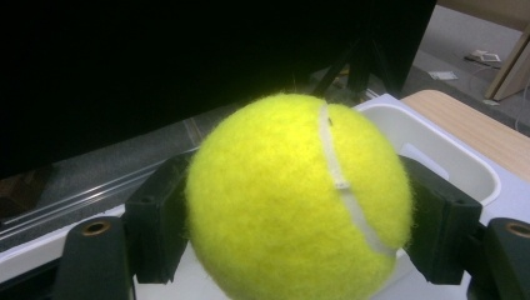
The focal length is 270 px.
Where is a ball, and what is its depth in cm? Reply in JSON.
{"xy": [294, 200], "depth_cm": 6.0}
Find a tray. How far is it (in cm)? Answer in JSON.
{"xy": [461, 155], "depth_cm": 17.1}
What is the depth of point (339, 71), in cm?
134.0
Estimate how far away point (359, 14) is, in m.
1.17
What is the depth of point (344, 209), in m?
0.06
